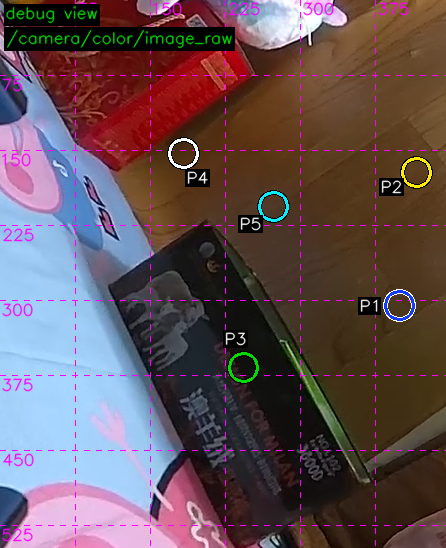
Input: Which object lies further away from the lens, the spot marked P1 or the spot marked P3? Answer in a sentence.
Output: I'd go with the spot marked P1.
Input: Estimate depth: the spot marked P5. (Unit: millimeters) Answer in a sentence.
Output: I'd estimate 639 mm.
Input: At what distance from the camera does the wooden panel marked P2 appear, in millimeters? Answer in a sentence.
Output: The wooden panel marked P2 sits about 590 mm away.
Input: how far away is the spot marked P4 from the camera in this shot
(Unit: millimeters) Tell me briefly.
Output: Roughly 687 mm from the viewpoint.
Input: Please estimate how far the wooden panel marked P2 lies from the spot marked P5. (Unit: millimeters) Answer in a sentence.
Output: I'd say 155 mm.
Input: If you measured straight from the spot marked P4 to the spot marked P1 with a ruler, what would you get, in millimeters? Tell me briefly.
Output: approx 297 mm
